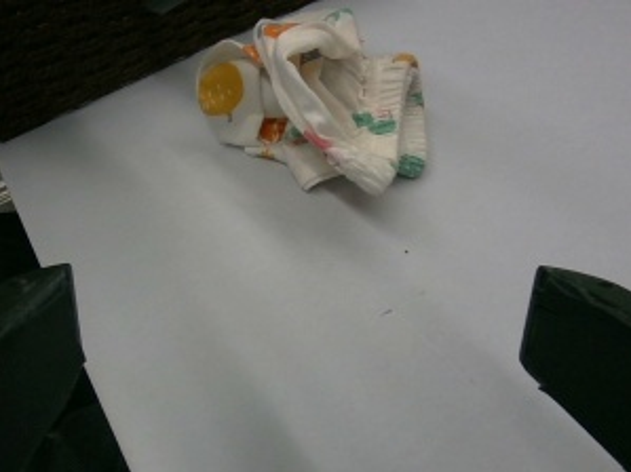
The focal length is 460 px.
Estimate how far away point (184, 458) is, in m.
0.168
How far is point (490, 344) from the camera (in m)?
0.180
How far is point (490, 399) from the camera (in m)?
0.167
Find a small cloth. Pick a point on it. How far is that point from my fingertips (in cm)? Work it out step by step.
Where the fingertips would meet: at (297, 279), depth ≈ 11.2 cm
Small cloth: at (307, 102), depth ≈ 21.5 cm
Forward = object depth - fingertip depth = 21.5 - 11.2 = 10.3 cm
Right of the fingertips ≈ 1.3 cm
Down from the fingertips ≈ -7.7 cm
Distance = sqrt(forward^2 + right^2 + down^2) = sqrt(10.3^2 + 1.3^2 + (-7.7)^2) = 12.9 cm
